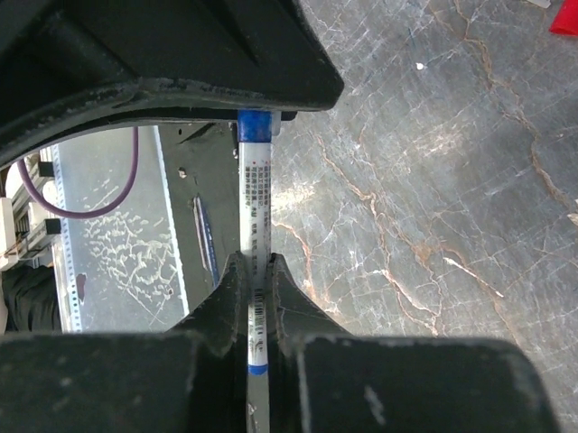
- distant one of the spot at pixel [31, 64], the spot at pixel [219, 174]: The spot at pixel [219, 174].
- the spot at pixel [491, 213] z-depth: 0.204 meters.
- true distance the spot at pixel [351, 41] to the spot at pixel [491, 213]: 0.138 meters.
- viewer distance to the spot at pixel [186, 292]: 0.399 meters.
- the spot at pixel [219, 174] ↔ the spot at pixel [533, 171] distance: 0.243 meters.
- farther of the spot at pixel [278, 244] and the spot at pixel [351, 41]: The spot at pixel [278, 244].
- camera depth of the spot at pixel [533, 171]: 0.191 meters.
